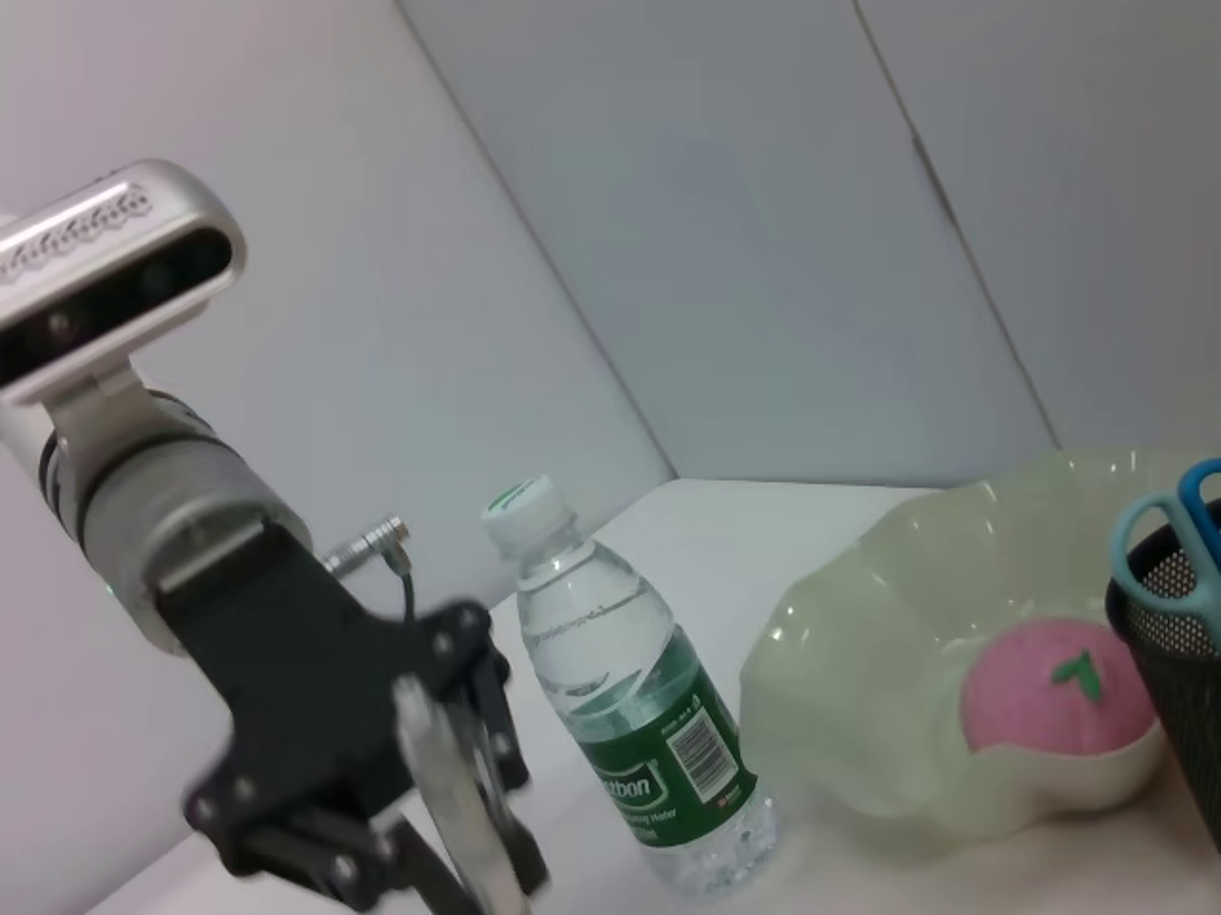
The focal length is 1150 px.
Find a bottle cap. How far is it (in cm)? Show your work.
Pixel: (527, 513)
Endpoints: (490, 538), (557, 494)
Apparent size = √((557 − 490)² + (538 − 494)²) = 80 px
Physical size ≈ 3.0 cm
Distance = focal length × physical size ÷ apparent size = 1150 × 3.0 ÷ 80 = 43.1 cm
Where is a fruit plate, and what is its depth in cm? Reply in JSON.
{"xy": [863, 656], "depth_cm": 51.4}
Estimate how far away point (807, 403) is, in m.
0.76
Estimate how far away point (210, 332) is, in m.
0.83
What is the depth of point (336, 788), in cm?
29.7
